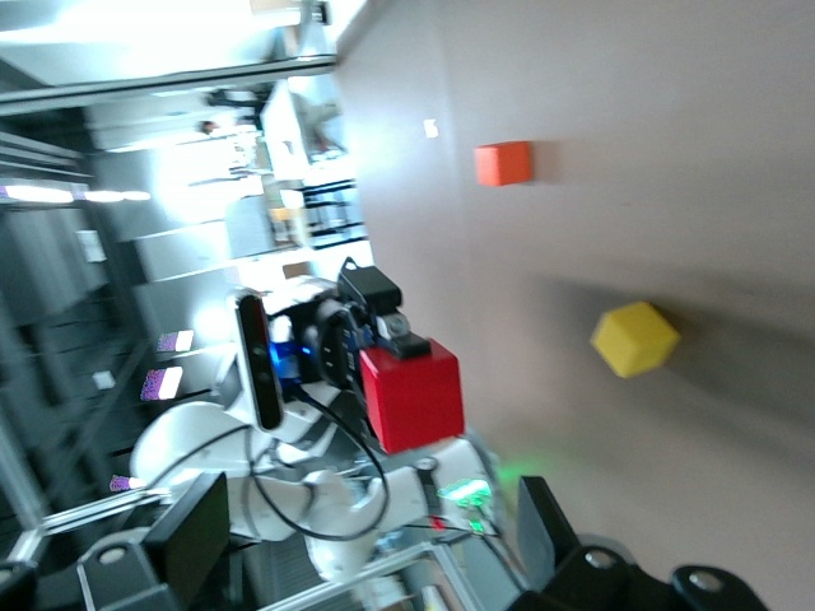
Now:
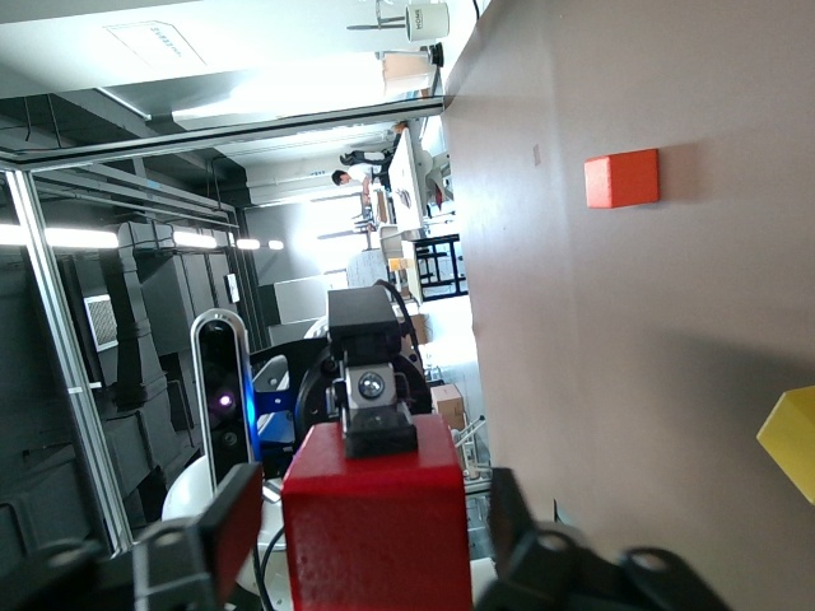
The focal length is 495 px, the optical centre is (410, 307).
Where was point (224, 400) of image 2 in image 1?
[257, 350]
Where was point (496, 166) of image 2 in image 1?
[392, 132]
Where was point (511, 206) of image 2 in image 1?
[408, 170]
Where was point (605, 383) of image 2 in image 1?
[494, 316]
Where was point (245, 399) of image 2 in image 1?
[270, 348]
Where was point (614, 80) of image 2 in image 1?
[496, 82]
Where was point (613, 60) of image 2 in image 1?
[495, 66]
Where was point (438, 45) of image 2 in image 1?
[323, 1]
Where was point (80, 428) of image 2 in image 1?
out of view
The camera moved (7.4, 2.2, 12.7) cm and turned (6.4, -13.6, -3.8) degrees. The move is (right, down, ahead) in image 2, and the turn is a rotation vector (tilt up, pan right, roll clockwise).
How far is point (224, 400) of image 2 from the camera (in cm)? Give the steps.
Same point in image 1: (257, 350)
Lens distortion: small
With the camera's turn undone = (257, 350) rotated by (-6.4, 13.6, 3.8) degrees = (374, 397)
Shift in x = 374 - 224 = 150 px
Pixels from centre = 374 - 410 = -36 px
Depth = (focal length · move right - pixels from centre · move ahead) / shift = (495 · 7.4 - (-36) · 12.7) / 150 = (3663 - (-457.2)) / 150 = 4120.2 / 150 = 27.5 cm
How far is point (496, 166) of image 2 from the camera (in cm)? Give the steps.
Same point in image 1: (392, 132)
Lens distortion: small
With the camera's turn undone = (392, 132) rotated by (-6.4, 13.6, 3.8) degrees = (519, 192)
Shift in y = 192 - 166 = 26 px
Pixels from centre = 192 - 307 = -115 px
Depth = (focal length · move down - pixels from centre · move ahead) / shift = (495 · 2.2 - (-115) · 12.7) / 26 = (1089 - (-1460.5)) / 26 = 2549.5 / 26 = 98.1 cm
